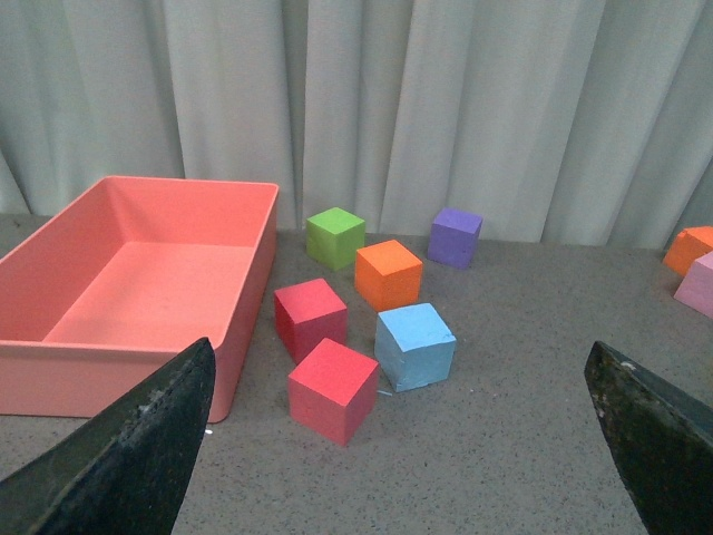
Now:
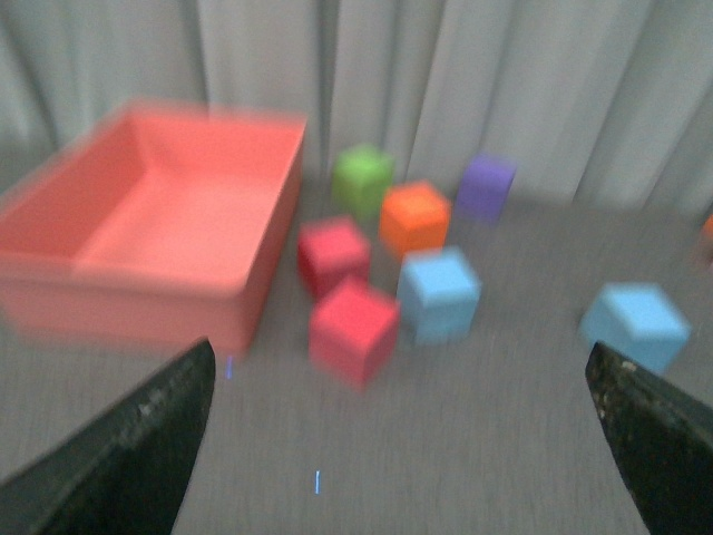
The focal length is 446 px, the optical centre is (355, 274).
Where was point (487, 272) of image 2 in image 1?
[462, 319]
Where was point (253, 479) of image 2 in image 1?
out of view
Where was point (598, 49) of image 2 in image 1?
[545, 106]
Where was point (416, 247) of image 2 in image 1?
[391, 299]
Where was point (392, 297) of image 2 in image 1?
[370, 349]
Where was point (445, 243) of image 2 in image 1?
[419, 293]
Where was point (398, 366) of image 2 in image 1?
[380, 419]
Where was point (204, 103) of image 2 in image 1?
[179, 171]
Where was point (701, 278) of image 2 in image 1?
[666, 310]
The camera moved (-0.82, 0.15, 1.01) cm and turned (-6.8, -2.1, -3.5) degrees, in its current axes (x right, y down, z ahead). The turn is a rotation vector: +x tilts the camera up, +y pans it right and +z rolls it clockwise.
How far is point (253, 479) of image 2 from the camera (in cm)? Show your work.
In image 1: out of view, so can't triangulate
Depth by eye: about 33.3 cm
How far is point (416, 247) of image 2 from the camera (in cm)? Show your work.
In image 1: (391, 299)
Lens distortion: small
Corrected for the turn = (391, 299) rotated by (6.8, 2.1, 3.5) degrees = (408, 249)
Disparity in x = 408 - 416 = -8 px, too small to triangulate
Depth by eye: about 53.8 cm
